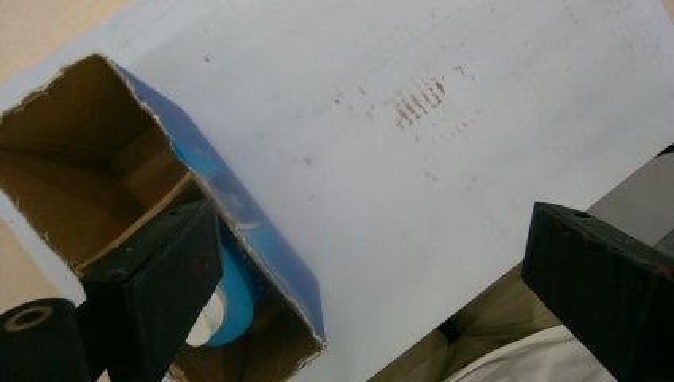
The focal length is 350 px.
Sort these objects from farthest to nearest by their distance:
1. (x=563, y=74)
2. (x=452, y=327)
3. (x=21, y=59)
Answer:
(x=452, y=327) → (x=563, y=74) → (x=21, y=59)

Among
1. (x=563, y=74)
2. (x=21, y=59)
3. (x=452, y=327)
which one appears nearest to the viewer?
(x=21, y=59)

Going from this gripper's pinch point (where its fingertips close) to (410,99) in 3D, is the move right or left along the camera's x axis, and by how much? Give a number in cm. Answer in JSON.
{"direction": "right", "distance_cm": 7.7}

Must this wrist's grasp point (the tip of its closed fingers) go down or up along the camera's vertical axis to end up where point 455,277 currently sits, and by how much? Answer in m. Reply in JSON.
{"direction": "down", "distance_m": 0.098}

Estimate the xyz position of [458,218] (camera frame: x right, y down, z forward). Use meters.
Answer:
(0.148, 0.033, 0.421)

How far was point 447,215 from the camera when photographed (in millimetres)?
419

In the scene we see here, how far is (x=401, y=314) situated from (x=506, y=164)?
0.739 feet

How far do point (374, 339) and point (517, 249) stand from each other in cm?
21.2

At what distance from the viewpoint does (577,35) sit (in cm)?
43.6

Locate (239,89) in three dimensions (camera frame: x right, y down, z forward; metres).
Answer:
(-0.109, -0.113, 0.382)

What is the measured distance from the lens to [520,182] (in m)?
0.43

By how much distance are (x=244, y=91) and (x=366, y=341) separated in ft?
1.05

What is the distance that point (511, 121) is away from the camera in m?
0.43

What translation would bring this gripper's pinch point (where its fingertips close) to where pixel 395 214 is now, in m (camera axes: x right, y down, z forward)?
(0.059, 0.019, 0.296)

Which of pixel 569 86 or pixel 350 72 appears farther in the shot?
pixel 569 86

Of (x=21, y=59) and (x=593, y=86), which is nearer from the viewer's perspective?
(x=21, y=59)

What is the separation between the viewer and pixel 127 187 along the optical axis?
0.36m

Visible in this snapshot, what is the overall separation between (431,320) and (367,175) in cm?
19.3

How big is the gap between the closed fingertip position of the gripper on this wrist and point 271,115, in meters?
0.30

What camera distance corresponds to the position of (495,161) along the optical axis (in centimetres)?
42.7

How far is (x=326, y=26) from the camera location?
0.39 m

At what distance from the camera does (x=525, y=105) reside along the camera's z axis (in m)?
0.43

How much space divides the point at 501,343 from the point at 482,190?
0.823 feet

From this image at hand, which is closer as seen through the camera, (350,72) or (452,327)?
(350,72)

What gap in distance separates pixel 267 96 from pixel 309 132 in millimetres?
61

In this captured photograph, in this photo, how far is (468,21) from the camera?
0.41 metres

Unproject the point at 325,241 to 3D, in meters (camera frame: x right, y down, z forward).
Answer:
(-0.014, 0.057, 0.398)
